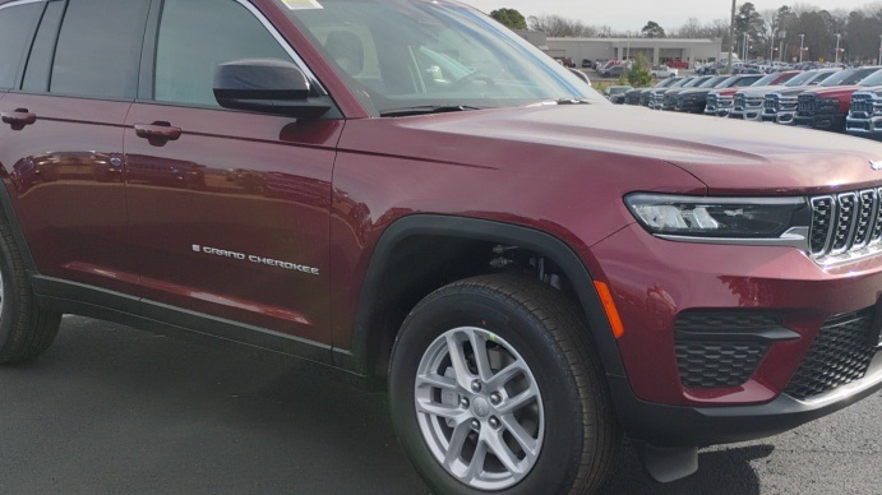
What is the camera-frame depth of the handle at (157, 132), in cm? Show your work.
Edges: (136, 135), (181, 131)
Actual size across the line of sight ≈ 17.2 cm
Size in the image = √((181 - 136)² + (135 - 131)²) = 45 px
Focal length ≈ 1060 px
Depth = focal length × actual size / size in the image = 1060 × 17.2 / 45 = 405.2 cm
